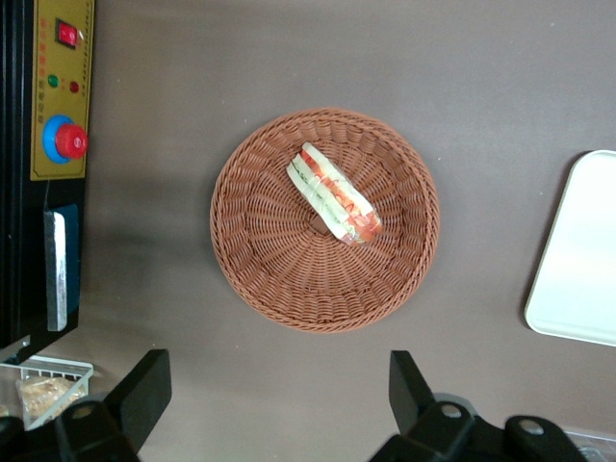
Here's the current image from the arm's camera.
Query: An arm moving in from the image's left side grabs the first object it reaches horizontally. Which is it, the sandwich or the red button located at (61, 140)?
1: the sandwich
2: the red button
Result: 2
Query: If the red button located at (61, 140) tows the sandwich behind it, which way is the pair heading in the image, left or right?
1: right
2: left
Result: 2
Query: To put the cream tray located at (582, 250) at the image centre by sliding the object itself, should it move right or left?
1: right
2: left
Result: 2
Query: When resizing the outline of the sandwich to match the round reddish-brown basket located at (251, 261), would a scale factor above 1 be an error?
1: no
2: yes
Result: 1
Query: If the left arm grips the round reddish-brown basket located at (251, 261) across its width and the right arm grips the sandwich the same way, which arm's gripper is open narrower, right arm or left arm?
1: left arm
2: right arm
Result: 2
